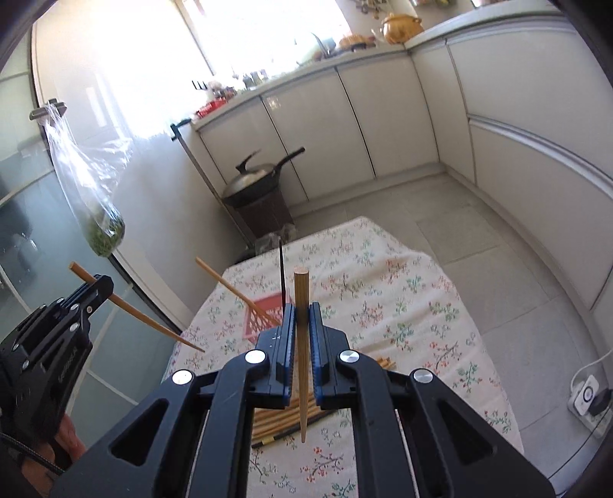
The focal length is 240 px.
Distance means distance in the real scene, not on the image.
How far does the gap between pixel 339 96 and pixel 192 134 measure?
0.795 meters

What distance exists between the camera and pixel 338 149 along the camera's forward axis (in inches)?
45.06

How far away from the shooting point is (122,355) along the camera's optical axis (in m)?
0.384

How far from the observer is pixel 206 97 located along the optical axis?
4.172ft

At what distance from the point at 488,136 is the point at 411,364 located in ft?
2.660

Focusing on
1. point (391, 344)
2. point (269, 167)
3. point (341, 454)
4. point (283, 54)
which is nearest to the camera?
point (341, 454)

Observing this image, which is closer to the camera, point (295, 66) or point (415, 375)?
point (415, 375)

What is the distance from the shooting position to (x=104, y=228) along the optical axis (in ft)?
1.040

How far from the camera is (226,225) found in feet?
3.905

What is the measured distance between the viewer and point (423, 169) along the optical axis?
1166mm

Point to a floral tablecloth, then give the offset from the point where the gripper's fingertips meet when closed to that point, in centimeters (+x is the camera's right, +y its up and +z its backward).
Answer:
(402, 291), offset (17.8, -3.2, -26.1)

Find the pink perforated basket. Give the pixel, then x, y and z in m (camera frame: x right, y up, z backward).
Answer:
(264,318), at (-0.061, -0.107, -0.374)

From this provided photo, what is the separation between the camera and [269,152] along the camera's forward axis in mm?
1167

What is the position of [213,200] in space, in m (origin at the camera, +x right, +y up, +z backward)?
(-0.456, 0.269, -1.129)

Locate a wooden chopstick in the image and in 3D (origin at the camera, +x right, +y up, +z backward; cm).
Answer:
(234,289), at (-11.0, -5.9, -36.7)

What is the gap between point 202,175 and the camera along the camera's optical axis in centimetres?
89.0

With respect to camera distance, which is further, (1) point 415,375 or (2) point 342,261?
(2) point 342,261

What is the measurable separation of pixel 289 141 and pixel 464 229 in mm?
934

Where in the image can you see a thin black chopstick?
(282, 268)

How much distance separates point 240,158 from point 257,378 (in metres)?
1.294

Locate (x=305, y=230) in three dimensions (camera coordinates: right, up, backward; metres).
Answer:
(0.017, 0.126, -1.273)
